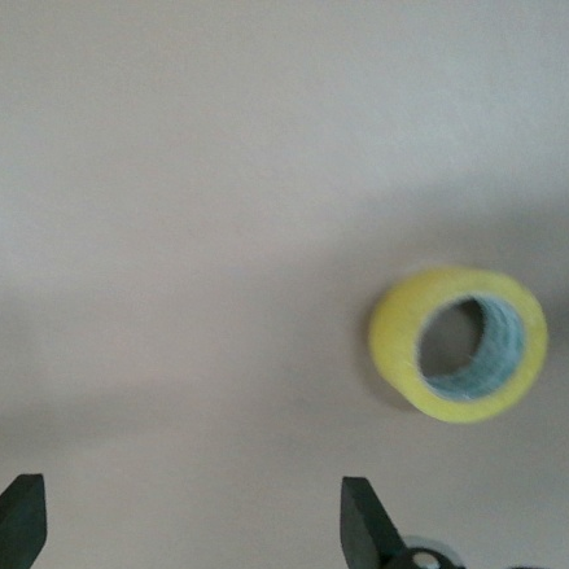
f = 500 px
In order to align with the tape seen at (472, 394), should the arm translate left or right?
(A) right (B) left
A
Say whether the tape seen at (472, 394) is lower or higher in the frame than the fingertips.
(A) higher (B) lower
A
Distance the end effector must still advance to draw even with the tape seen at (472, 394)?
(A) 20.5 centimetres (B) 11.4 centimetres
A
